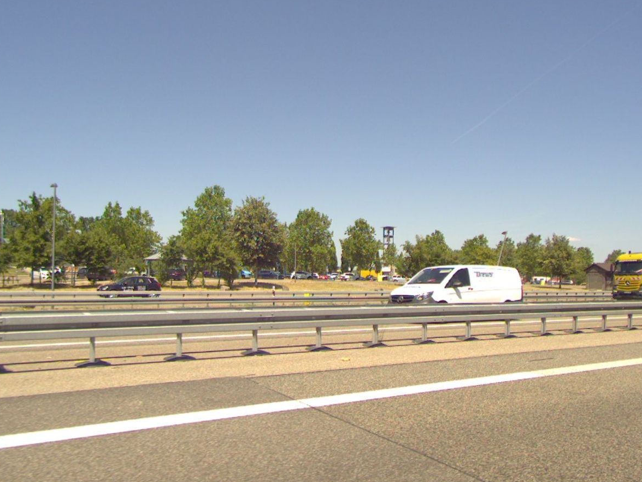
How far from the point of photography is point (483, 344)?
10455 mm

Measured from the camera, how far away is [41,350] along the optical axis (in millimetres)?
8095

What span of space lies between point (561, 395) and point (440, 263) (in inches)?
2204

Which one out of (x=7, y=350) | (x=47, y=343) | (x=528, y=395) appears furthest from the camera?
(x=47, y=343)

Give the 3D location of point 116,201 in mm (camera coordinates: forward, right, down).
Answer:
(67295, -26350, -4903)

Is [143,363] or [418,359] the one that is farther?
[418,359]

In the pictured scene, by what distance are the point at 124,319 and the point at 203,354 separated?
1.37m

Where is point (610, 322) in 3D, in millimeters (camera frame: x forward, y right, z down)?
(16450, 8407, 2315)

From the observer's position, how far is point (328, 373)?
23.6 feet

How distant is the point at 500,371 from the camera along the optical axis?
7829 mm

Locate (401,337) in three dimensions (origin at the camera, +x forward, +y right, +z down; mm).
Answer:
(11284, 1641, 1932)

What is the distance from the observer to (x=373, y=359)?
8.35 meters

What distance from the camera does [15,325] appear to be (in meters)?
6.63

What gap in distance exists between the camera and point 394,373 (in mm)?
7325

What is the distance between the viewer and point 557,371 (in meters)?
7.98

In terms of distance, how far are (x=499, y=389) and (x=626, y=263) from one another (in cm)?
4118

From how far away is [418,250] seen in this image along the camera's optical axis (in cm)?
6058

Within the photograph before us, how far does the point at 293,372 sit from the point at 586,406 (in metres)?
3.39

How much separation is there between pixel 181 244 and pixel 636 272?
35.1 metres

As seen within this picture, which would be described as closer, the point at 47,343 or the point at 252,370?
the point at 252,370

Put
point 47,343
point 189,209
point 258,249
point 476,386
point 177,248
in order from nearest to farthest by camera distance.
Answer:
point 476,386 < point 47,343 < point 177,248 < point 258,249 < point 189,209

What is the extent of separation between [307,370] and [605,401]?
3.51m

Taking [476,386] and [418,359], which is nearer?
[476,386]
